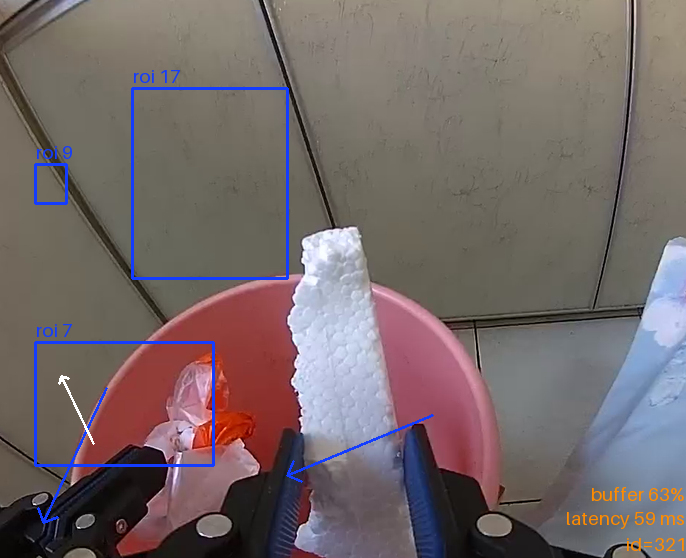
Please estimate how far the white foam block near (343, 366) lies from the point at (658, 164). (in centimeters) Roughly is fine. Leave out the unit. 58
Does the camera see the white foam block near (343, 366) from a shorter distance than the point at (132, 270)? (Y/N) Y
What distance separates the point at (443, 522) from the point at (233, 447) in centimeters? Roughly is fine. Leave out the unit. 11
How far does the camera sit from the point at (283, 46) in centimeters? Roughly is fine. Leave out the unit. 45
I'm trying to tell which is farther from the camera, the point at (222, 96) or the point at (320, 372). point at (222, 96)
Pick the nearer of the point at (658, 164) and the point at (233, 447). point at (233, 447)
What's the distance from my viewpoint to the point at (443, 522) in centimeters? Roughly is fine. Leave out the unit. 7
